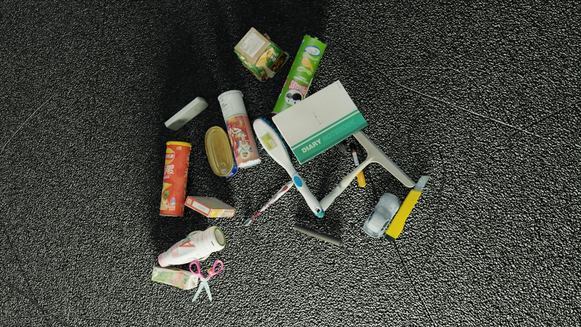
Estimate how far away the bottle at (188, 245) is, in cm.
116.0
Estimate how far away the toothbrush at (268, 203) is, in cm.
115.5
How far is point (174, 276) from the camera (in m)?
1.161
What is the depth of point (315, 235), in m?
1.095
